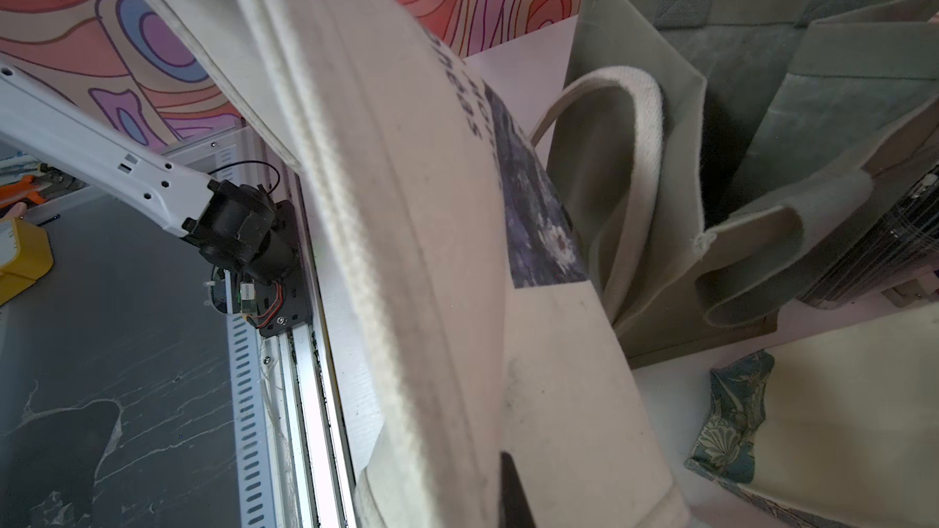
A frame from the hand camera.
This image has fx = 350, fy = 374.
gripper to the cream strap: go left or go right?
right
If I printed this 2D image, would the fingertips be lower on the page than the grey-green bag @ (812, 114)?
yes
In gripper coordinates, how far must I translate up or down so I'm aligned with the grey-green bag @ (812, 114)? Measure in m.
up by 0.071 m
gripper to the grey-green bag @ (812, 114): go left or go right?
right
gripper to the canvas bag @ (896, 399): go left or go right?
right
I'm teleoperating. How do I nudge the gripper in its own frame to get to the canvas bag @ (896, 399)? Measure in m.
right by 0.244 m, down by 0.068 m, forward by 0.096 m
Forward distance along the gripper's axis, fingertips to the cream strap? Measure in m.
about 0.177 m
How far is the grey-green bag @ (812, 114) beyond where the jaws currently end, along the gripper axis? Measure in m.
about 0.213 m
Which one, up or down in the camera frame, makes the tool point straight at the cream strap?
up
